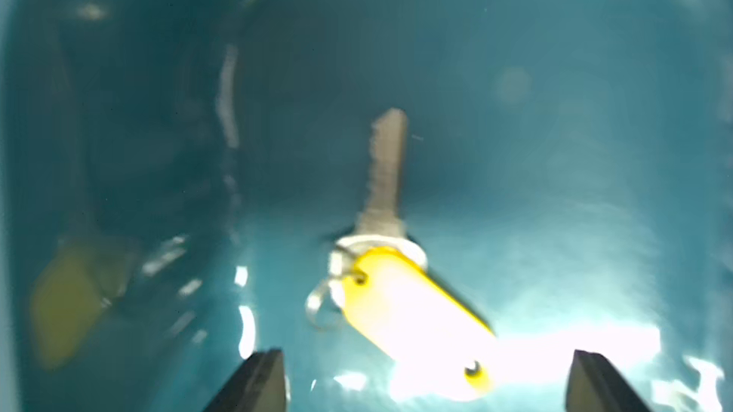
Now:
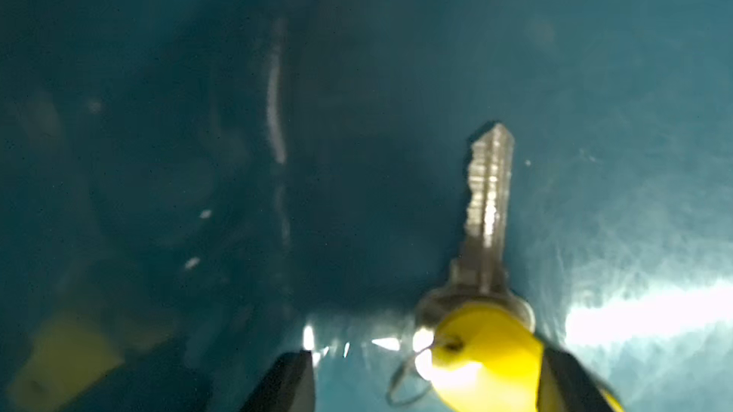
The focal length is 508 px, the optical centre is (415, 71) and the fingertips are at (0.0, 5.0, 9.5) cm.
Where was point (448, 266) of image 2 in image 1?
[355, 217]
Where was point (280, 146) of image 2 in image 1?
[228, 123]
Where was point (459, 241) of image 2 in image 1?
[364, 198]
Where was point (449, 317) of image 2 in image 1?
[357, 257]
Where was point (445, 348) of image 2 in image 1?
[353, 282]
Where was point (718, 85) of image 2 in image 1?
[549, 83]
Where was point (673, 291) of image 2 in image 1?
[524, 236]
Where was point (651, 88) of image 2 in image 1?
[503, 84]
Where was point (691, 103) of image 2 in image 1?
[532, 96]
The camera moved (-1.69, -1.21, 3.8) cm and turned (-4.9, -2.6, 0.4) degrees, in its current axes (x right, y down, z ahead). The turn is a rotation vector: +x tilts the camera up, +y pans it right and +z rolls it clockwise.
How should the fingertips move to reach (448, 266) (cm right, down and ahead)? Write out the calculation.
Same point in image 1: (355, 217)
Lens distortion: small
Without the rotation = (355, 217) rotated by (4.9, 2.6, -0.4) degrees = (380, 171)
Parallax in y = 171 - 266 = -95 px
Pixels from centre = 171 - 71 = 100 px
Depth = (focal length * move down - pixels from centre * move ahead) / parallax = (508 * (-1.21) - 100 * 3.8) / (-95) = (-614.68 - 380) / (-95) = -994.68 / (-95) = 10.5 cm
Right of the camera: about 0.7 cm
Down from the camera: about 3.7 cm
Offset = (right, down, depth) - fingertips = (0.7, 3.7, 10.5) - (0.0, 5.0, 9.5) = (0.7, -1.3, 1.0) cm
Would closing now pinch that exact spot? maybe
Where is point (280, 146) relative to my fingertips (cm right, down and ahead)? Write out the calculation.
Same point in image 1: (228, 123)
Lens distortion: small
Without the rotation = (228, 123) rotated by (4.9, 2.6, -0.4) degrees = (255, 80)
Parallax in y = 80 - 146 = -66 px
Pixels from centre = 80 - 71 = 9 px
Depth = (focal length * move down - pixels from centre * move ahead) / parallax = (508 * (-1.21) - 9 * 3.8) / (-66) = (-614.68 - 34.2) / (-66) = -648.88 / (-66) = 9.8 cm
Right of the camera: about -2.6 cm
Down from the camera: about 1.3 cm
Offset = (right, down, depth) - fingertips = (-2.6, 1.3, 9.8) - (0.0, 5.0, 9.5) = (-2.6, -3.7, 0.3) cm
Would closing now pinch that exact spot? no
